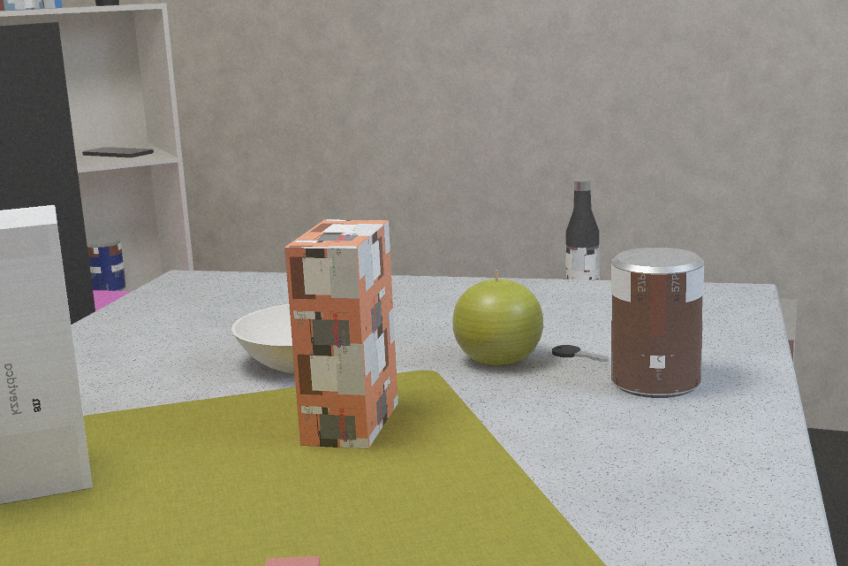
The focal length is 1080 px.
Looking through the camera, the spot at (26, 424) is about 0.74 metres away.
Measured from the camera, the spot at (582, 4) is 2.92 metres away.
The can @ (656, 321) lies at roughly 0.86 metres from the camera.
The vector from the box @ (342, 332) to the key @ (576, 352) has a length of 0.28 metres.
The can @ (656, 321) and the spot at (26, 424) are 0.48 metres apart.
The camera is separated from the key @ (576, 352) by 0.99 metres.
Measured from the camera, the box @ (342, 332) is 0.79 metres away.
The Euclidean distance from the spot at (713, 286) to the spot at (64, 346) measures 0.72 metres.
